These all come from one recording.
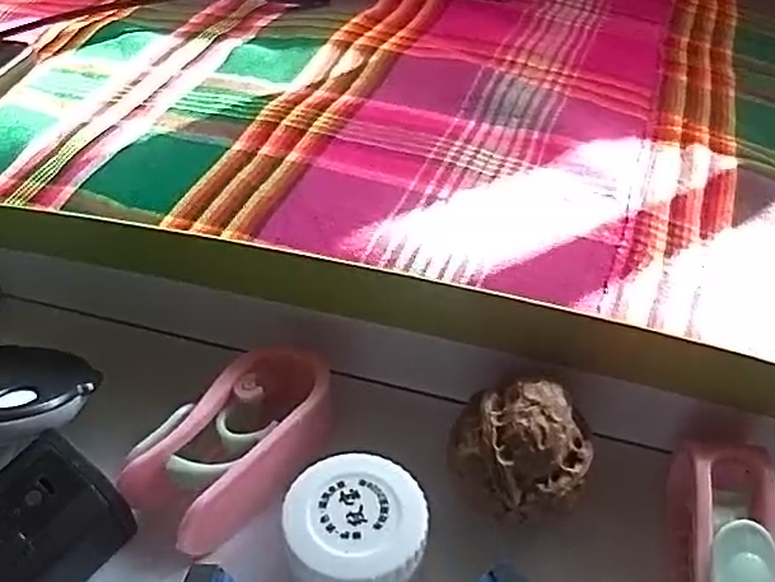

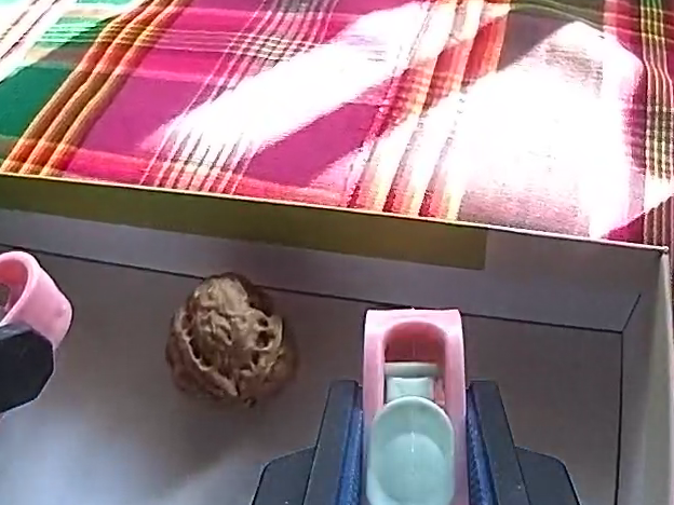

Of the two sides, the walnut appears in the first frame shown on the right.
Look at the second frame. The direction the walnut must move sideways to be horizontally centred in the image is right.
